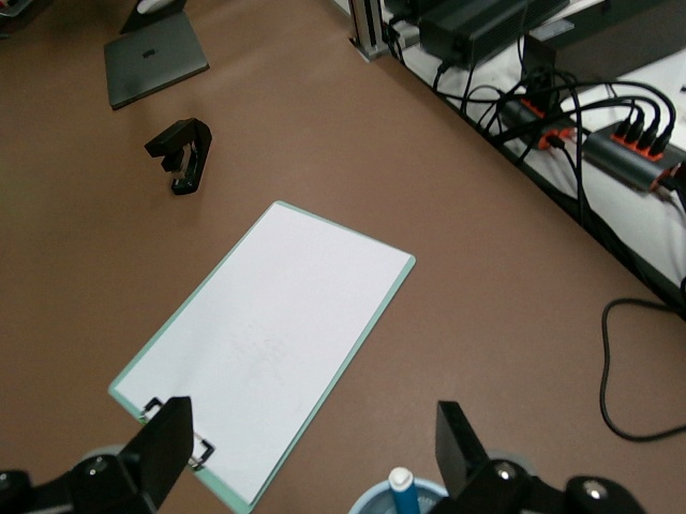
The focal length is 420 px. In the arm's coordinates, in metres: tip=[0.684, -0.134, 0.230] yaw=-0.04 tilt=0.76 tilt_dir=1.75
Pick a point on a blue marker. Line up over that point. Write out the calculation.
Blue marker: pixel (401, 481)
Where the gripper would land: (388, 485)
Offset right in the image ~ 0.021 m
Offset up in the image ~ -0.012 m
Image right, in the arm's axes = (cos(yaw), sin(yaw)) = (cos(-0.04), sin(-0.04)) = (0.999, -0.040)
Image up, in the arm's axes = (-sin(yaw), cos(yaw)) = (0.040, 0.999)
Move = offset right * image right + offset up * image up = 0.021 * (0.999, -0.040) + (-0.012) * (0.040, 0.999) = (0.020, -0.013) m
Goal = tip + move = (0.684, -0.134) + (0.020, -0.013) = (0.704, -0.147) m
Length of the move = sqrt(0.020**2 + (-0.013)**2) = 0.024 m
Lined up before moving (within 0.02 m)? 0.024 >= 0.02, so no
